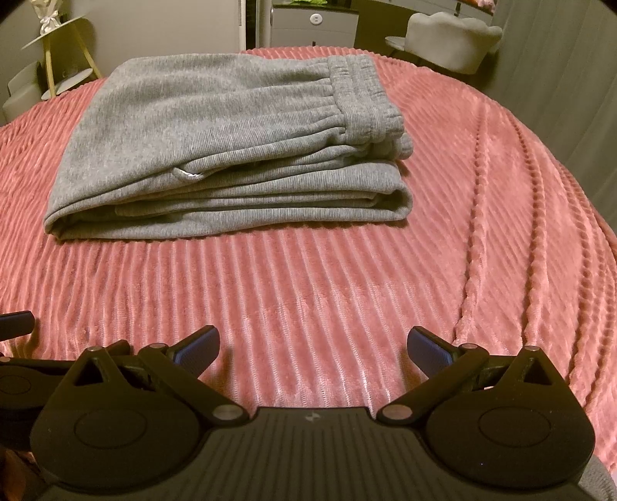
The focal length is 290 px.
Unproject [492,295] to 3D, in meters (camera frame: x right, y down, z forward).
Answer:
(0.122, 0.022, 0.168)

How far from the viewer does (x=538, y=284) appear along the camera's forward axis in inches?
6.71

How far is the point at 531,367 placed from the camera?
6.5 centimetres

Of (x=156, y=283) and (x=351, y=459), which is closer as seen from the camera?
(x=351, y=459)

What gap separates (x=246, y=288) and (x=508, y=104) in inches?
59.91

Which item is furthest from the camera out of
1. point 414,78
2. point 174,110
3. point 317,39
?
point 317,39

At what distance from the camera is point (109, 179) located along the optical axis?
0.136 m

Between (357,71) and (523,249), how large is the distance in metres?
0.199

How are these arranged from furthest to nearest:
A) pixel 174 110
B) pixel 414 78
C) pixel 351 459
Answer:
pixel 414 78, pixel 174 110, pixel 351 459

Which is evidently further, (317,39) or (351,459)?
(317,39)

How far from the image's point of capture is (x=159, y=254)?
0.166 metres

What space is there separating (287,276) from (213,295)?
4.4 cm

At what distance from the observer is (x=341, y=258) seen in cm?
17.4

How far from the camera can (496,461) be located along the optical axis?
0.036m

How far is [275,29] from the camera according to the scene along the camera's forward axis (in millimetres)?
964

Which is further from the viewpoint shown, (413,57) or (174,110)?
(413,57)

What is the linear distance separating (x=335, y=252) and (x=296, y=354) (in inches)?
2.64

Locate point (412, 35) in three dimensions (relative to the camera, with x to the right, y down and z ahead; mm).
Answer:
(432, -993, 905)

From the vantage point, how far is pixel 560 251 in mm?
218

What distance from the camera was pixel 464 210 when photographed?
21.2cm

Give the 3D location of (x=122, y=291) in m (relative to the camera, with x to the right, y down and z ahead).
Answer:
(-0.118, 0.018, 0.148)

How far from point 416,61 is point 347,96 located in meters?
1.423

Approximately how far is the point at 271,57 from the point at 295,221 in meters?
0.399
